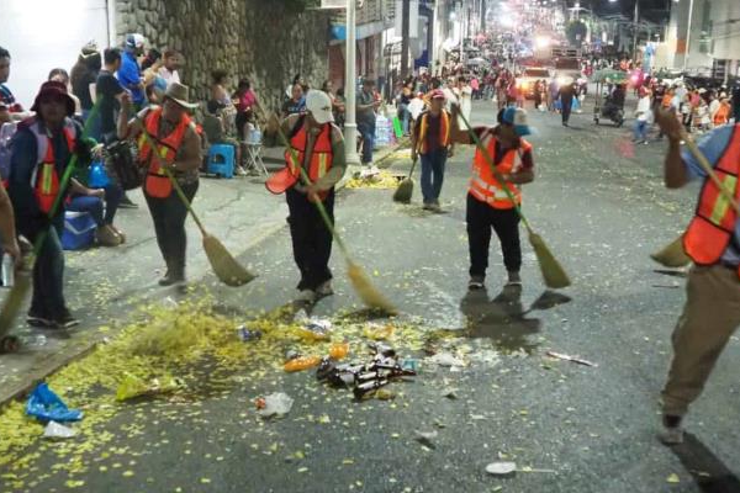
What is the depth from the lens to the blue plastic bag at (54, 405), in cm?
450.4
